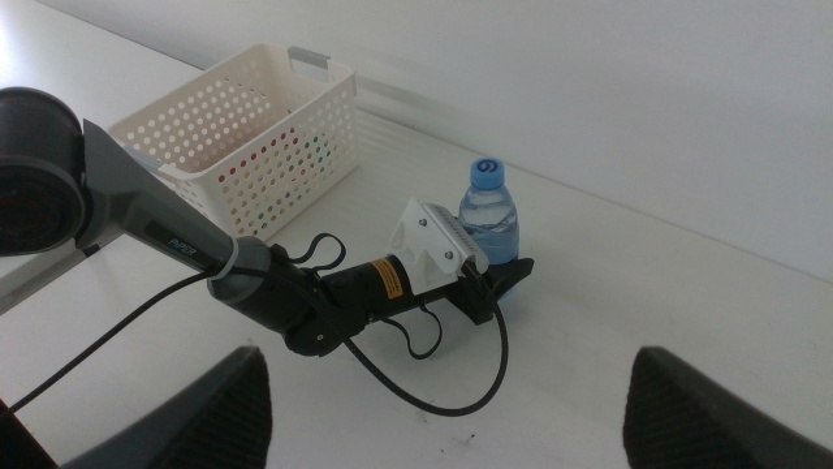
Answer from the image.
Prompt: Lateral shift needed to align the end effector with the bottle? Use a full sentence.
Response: Compared with the fingertips, the bottle sits off to the side by 0.058 m to the right.

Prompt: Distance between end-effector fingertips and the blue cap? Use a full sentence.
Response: The Euclidean distance from the gripper fingertips to the blue cap is 0.419 m.

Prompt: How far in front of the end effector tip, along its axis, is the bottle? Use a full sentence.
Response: The forward distance from the fingertips along the approach axis to the bottle is 0.423 m.

